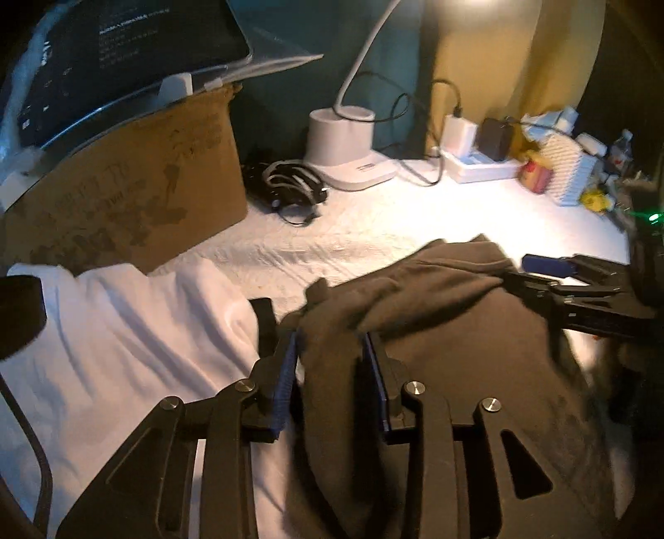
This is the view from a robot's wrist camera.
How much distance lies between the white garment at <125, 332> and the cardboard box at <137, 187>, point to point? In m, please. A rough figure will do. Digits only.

0.10

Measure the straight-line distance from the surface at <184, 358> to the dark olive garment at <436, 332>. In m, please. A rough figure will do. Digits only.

0.15

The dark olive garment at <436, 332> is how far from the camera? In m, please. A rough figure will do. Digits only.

0.15

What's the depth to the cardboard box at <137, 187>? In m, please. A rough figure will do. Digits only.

0.13

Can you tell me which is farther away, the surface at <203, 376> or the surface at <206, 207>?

surface at <206, 207>

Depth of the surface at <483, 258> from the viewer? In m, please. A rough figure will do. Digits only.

0.17

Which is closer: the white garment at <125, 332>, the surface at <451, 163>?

white garment at <125, 332>

